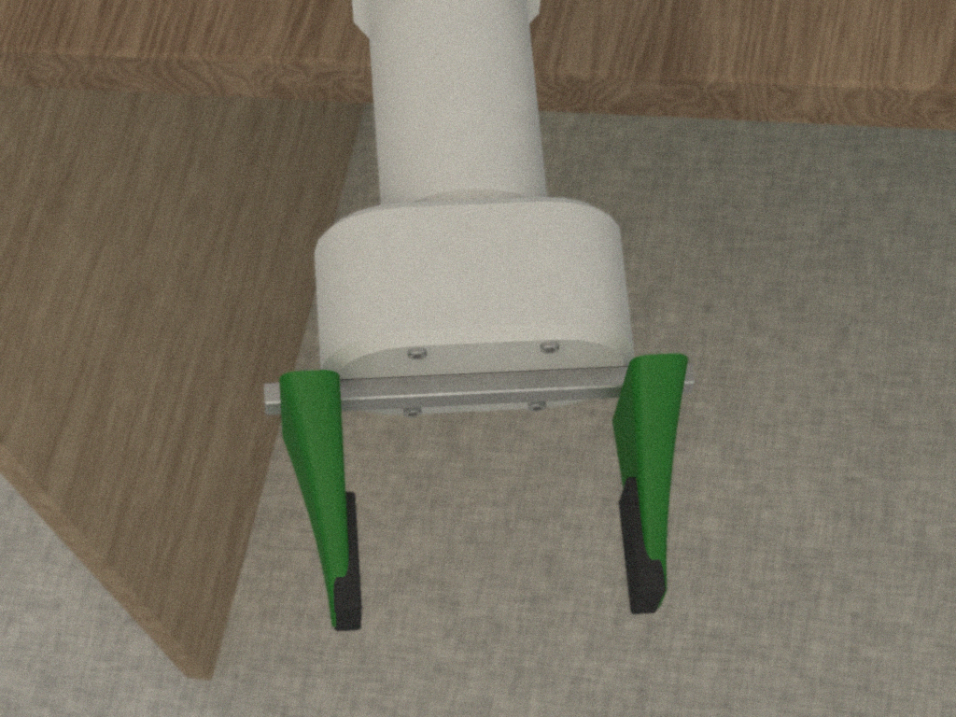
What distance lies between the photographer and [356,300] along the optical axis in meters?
0.569

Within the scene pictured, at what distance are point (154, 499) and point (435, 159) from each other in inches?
37.32

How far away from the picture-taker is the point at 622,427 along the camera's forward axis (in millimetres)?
586

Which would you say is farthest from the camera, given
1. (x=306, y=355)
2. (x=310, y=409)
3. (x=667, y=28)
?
(x=306, y=355)

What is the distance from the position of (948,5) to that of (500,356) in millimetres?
337

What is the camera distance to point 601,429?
5.425 ft

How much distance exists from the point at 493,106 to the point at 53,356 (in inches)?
31.30

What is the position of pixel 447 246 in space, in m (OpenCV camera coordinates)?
(-0.008, -0.029, 0.572)

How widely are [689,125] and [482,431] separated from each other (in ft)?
1.006

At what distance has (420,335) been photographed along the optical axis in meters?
0.563

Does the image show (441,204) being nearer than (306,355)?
Yes

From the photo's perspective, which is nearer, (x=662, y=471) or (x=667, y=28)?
(x=662, y=471)

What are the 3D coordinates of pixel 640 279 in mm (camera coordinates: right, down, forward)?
(125, -61, 1709)

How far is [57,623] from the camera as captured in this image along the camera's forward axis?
65.85 inches

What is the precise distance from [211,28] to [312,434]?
38.6cm

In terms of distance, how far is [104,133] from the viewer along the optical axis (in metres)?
1.386

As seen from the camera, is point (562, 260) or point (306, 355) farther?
point (306, 355)

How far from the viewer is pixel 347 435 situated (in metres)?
1.697

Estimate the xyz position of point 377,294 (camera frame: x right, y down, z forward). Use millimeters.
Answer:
(-26, -16, 567)

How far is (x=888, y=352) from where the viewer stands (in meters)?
1.634

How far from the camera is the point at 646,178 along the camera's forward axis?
175.2cm

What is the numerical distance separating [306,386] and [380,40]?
112mm

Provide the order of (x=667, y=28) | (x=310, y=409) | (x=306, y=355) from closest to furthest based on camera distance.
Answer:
(x=310, y=409) → (x=667, y=28) → (x=306, y=355)
